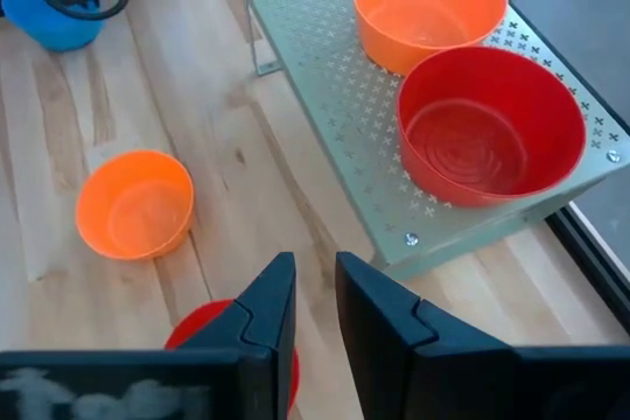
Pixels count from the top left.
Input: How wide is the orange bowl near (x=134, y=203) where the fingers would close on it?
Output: 115 mm.
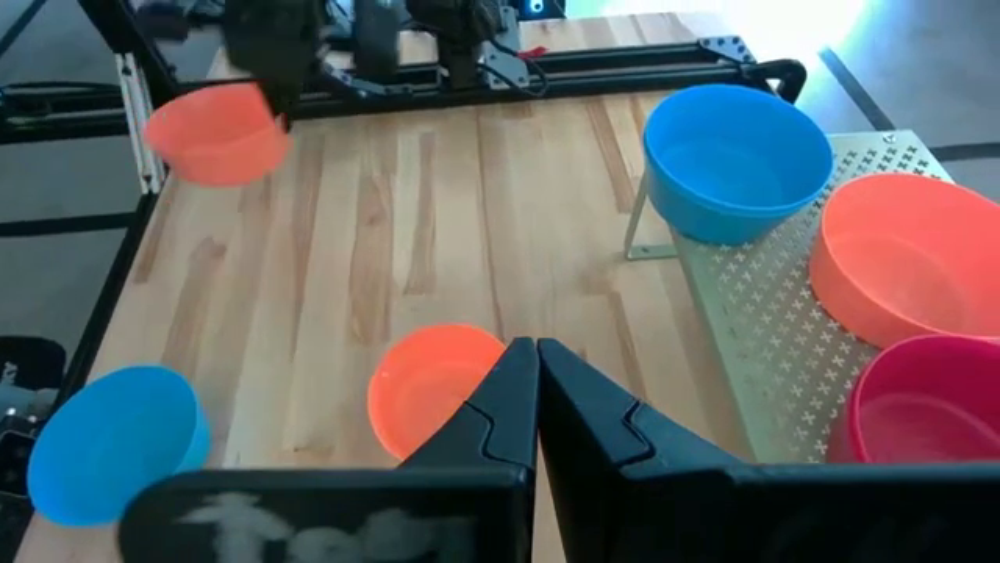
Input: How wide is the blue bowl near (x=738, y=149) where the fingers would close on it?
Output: 113 mm.
